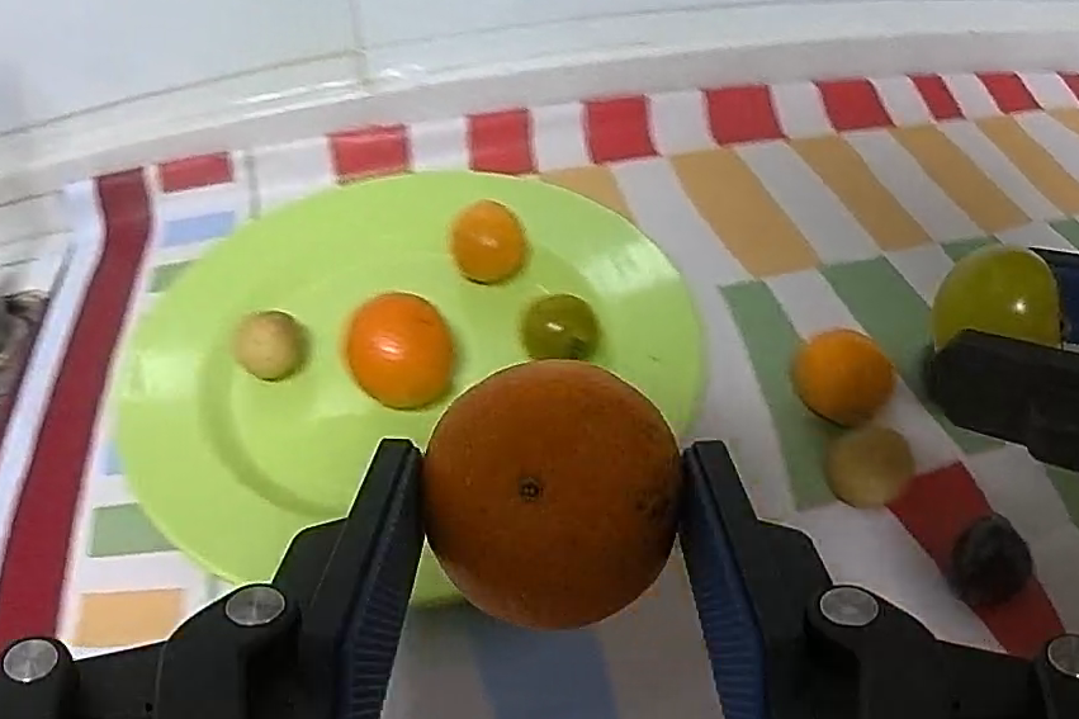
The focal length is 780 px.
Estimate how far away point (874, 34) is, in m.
0.436
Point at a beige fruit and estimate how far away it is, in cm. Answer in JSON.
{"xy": [871, 464], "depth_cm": 22.2}
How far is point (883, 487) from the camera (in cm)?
22.0
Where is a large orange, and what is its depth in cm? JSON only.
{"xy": [554, 493], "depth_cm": 10.1}
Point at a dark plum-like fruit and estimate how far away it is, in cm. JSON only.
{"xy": [992, 557], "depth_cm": 19.0}
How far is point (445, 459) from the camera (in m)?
0.110
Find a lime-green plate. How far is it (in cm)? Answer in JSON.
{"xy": [218, 430], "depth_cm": 25.6}
